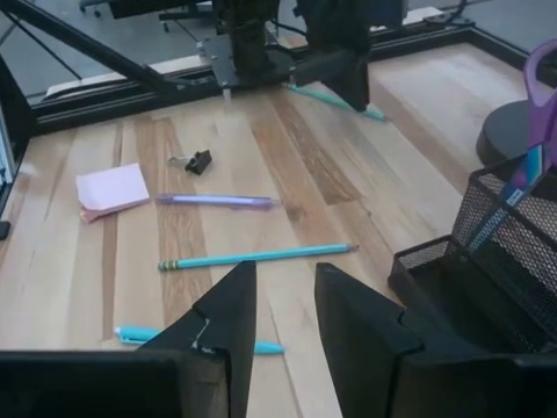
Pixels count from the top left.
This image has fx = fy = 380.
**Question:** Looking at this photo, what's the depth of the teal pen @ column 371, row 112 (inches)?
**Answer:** About 20in.

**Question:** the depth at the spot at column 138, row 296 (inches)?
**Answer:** 13in from the camera.

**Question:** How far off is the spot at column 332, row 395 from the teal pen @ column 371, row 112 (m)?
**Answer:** Close to 0.37m.

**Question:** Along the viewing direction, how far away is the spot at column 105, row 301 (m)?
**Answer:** Somewhere near 0.33m.

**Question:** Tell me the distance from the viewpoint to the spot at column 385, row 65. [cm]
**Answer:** The depth is 61cm.

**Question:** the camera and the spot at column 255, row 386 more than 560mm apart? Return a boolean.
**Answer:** False

